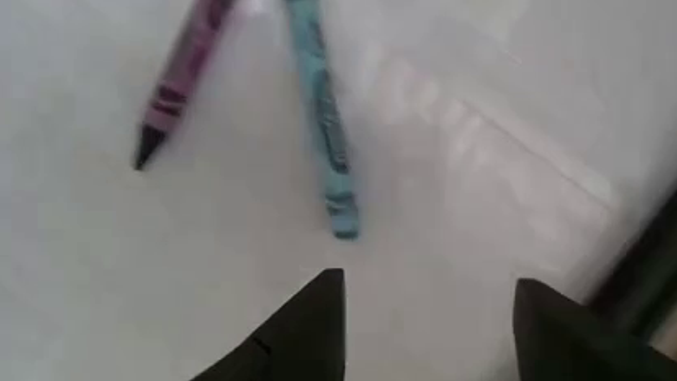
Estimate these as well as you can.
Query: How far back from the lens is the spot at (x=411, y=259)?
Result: It's about 0.174 metres away.
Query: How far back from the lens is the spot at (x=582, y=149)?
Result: It's about 0.175 metres away.
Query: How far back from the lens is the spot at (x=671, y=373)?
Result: It's about 0.062 metres away.
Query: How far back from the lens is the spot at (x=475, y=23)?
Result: It's about 0.162 metres away.
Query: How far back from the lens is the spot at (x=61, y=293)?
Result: It's about 0.161 metres away.
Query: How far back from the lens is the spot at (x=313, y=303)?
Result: It's about 0.089 metres away.
